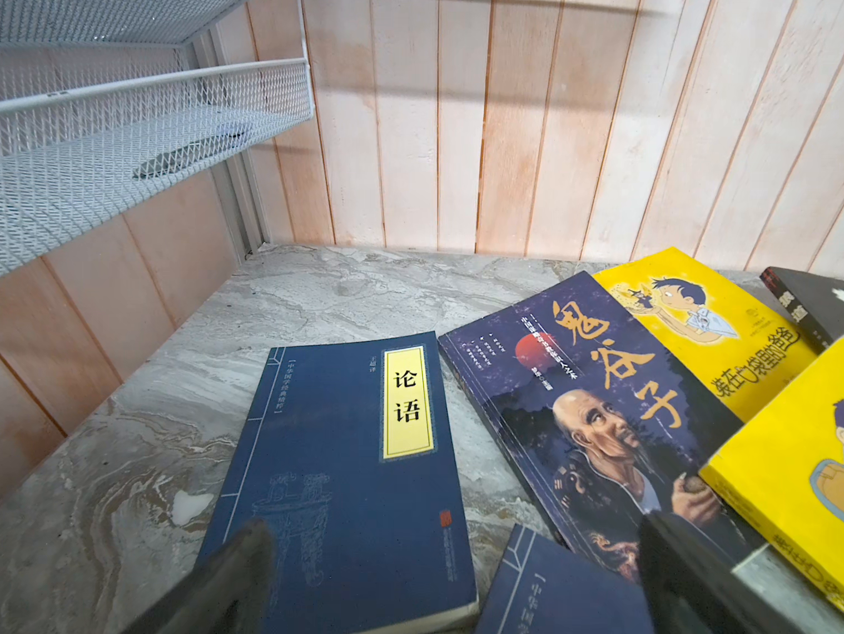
the navy book at [344, 471] forward distance from tips along the gripper's pointing direction (metres):
0.09
the navy book at [344, 471] left/right of gripper:
left
